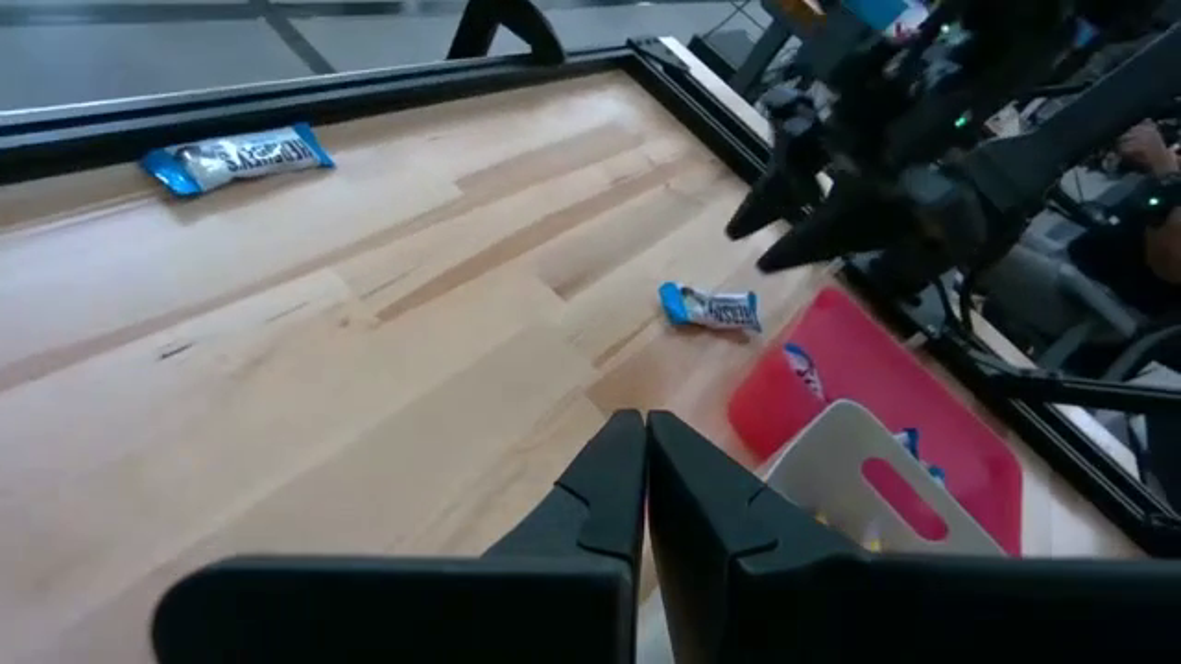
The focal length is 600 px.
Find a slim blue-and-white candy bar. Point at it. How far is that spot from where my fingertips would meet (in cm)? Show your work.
Where the fingertips would meet: pixel (649, 441), depth ≈ 11.0 cm
Slim blue-and-white candy bar: pixel (194, 166), depth ≈ 29.9 cm
Forward = object depth − fingertip depth = 29.9 − 11.0 = 18.9 cm
Right of the fingertips ≈ -21.2 cm
Down from the fingertips ≈ -10.5 cm
Distance = √(forward² + right² + down²) = √(18.9² + (-21.2)² + (-10.5)²) = 30.3 cm
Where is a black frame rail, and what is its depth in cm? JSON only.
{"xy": [63, 139], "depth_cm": 26.9}
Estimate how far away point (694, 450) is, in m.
0.09
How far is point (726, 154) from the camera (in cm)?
63.3
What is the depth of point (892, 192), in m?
0.32
